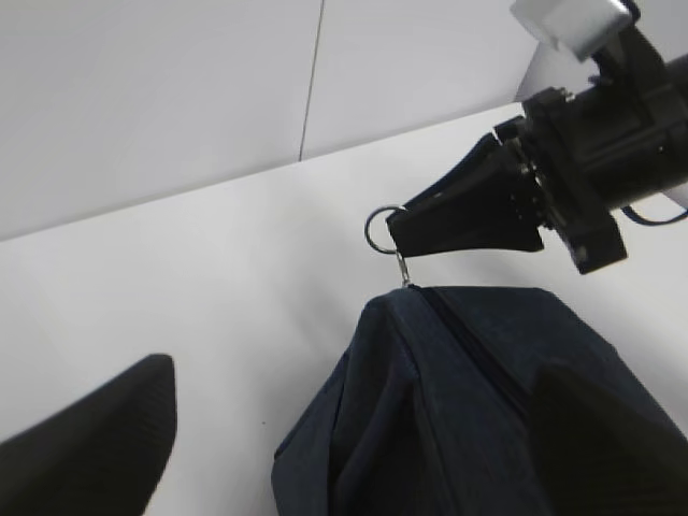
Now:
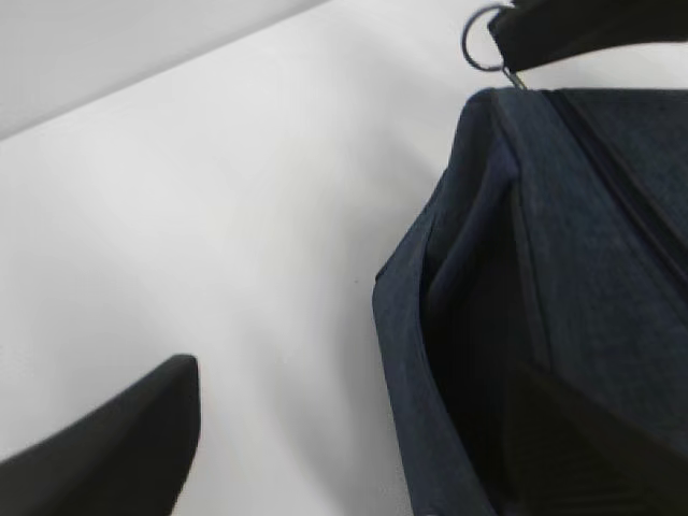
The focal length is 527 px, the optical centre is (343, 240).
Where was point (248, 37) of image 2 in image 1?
[208, 189]
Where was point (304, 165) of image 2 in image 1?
[237, 307]
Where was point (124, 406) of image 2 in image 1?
on the gripper
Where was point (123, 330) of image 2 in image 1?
hidden
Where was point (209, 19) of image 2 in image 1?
[174, 172]
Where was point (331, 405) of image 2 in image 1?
out of view
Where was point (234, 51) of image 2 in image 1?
[193, 199]
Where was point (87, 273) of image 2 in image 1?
[3, 393]
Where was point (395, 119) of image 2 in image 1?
[326, 274]
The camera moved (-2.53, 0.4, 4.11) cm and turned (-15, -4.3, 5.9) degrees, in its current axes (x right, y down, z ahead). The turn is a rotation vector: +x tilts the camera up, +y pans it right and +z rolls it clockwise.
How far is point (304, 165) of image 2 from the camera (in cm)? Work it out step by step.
In image 1: (237, 307)
Lens distortion: small
Without the rotation = (237, 307) rotated by (15, 4.3, -5.9) degrees = (278, 177)
Disparity in x = 278 - 304 = -26 px
Pixels from centre = 278 - 343 = -65 px
Depth = (focal length * move right - pixels from centre * move ahead) / disparity = (527 * (-2.53) - (-65) * 4.11) / (-26) = (-1333.31 - (-267.15)) / (-26) = -1066.16 / (-26) = 41.0 cm
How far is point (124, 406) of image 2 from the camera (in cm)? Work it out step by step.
In image 1: it moves with the camera, so can't triangulate
Depth by eye ~ 9.0 cm
